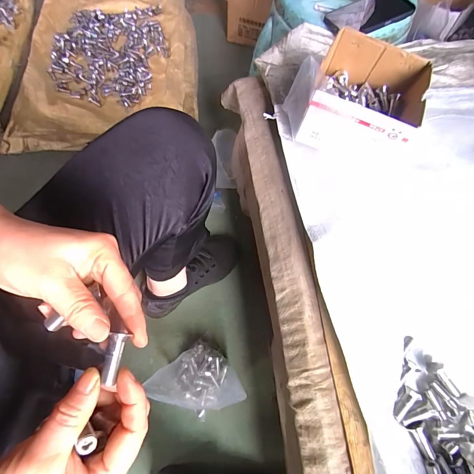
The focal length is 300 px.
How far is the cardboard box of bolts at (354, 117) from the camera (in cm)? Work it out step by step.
Opposite edges: (355, 30), (314, 147)
Physical size ≈ 16.9 cm
Size in pixels = √((355 - 314)² + (147 - 30)²) = 124 px
Depth = focal length × physical size / size in pixels = 300 × 16.9 / 124 = 40.9 cm
